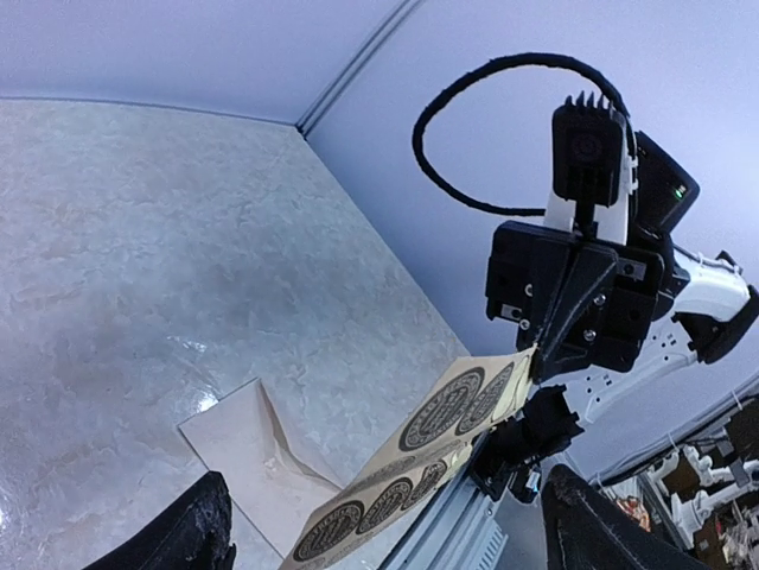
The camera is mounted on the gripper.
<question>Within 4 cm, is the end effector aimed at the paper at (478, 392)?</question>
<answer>Yes</answer>
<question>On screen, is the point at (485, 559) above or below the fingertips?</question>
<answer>The point at (485, 559) appears below the fingertips in the image.</answer>
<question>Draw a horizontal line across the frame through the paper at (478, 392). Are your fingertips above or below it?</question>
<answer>In the frame, the fingertips are below the paper at (478, 392).</answer>
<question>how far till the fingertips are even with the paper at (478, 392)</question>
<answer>Looks like 0.034 m.</answer>
